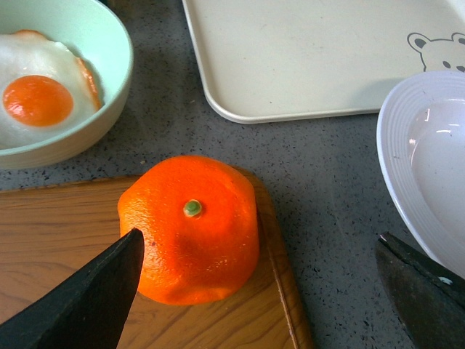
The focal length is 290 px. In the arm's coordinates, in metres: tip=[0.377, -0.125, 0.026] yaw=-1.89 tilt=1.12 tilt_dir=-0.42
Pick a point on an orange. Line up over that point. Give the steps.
Orange: pixel (192, 209)
Where the gripper would land: (238, 263)
Gap right in the image ≈ -0.022 m
Gap up in the image ≈ 0.019 m
Image right, in the arm's axes = (cos(yaw), sin(yaw)) = (cos(-1.89), sin(-1.89)) = (-0.314, -0.949)
Image up, in the arm's axes = (-sin(yaw), cos(yaw)) = (0.949, -0.314)
Move = gap right × image right + gap up × image up = -0.022 × (-0.314, -0.949) + 0.019 × (0.949, -0.314) = (0.025, 0.015) m
Goal = tip + move = (0.377, -0.125) + (0.025, 0.015) = (0.402, -0.110) m
Distance to move = √(0.025² + 0.015²) = 0.029 m
Lined up before moving (within 0.02 m)? 0.029 ≥ 0.02, so no
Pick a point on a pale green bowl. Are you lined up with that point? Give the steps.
Pale green bowl: pixel (84, 25)
Where the gripper would land: (238, 263)
Gap right in the image ≈ -0.109 m
Gap up in the image ≈ 0.163 m
Image right, in the arm's axes = (cos(yaw), sin(yaw)) = (cos(-1.89), sin(-1.89)) = (-0.314, -0.949)
Image up, in the arm's axes = (-sin(yaw), cos(yaw)) = (0.949, -0.314)
Move = gap right × image right + gap up × image up = -0.109 × (-0.314, -0.949) + 0.163 × (0.949, -0.314) = (0.189, 0.052) m
Goal = tip + move = (0.377, -0.125) + (0.189, 0.052) = (0.566, -0.073) m
Distance to move = √(0.189² + 0.052²) = 0.196 m
Lined up (within 0.02 m)? 0.196 ≥ 0.02, so no
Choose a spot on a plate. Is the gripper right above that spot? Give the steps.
Plate: pixel (420, 129)
Where the gripper would land: (238, 263)
Gap right in the image ≈ 0.168 m
Gap up in the image ≈ 0.136 m
Image right, in the arm's axes = (cos(yaw), sin(yaw)) = (cos(-1.89), sin(-1.89)) = (-0.314, -0.949)
Image up, in the arm's axes = (-sin(yaw), cos(yaw)) = (0.949, -0.314)
Move = gap right × image right + gap up × image up = 0.168 × (-0.314, -0.949) + 0.136 × (0.949, -0.314) = (0.076, -0.202) m
Goal = tip + move = (0.377, -0.125) + (0.076, -0.202) = (0.453, -0.327) m
Distance to move = √(0.076² + (-0.202)²) = 0.216 m
Lined up (within 0.02 m)? 0.216 ≥ 0.02, so no
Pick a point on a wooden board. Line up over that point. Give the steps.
Wooden board: pixel (55, 227)
Where the gripper would land: (238, 263)
Gap right in the image ≈ -0.095 m
Gap up in the image ≈ 0.029 m
Image right, in the arm's axes = (cos(yaw), sin(yaw)) = (cos(-1.89), sin(-1.89)) = (-0.314, -0.949)
Image up, in the arm's axes = (-sin(yaw), cos(yaw)) = (0.949, -0.314)
Move = gap right × image right + gap up × image up = -0.095 × (-0.314, -0.949) + 0.029 × (0.949, -0.314) = (0.057, 0.081) m
Goal = tip + move = (0.377, -0.125) + (0.057, 0.081) = (0.434, -0.044) m
Distance to move = √(0.057² + 0.081²) = 0.099 m
Lined up before moving (within 0.02 m)? 0.099 ≥ 0.02, so no
